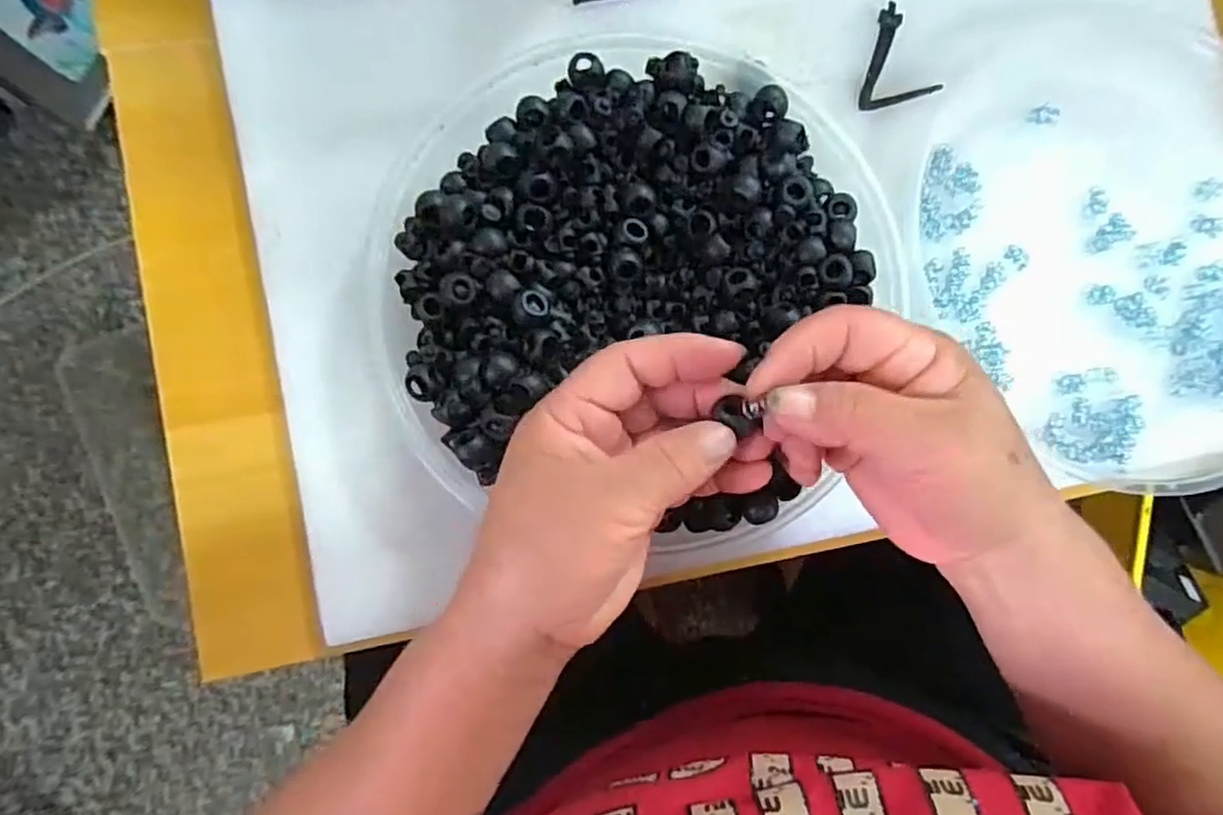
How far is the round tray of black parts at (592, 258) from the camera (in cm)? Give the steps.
Edge pixels: (376, 366), (856, 144)
Actual size ≈ 24.5 cm
Apparent size = √((856 - 376)² + (366 - 144)²) = 529 px
Focal length ≈ 670 px
Depth = focal length · actual size / apparent size = 670 · 24.5 / 529 = 31.0 cm
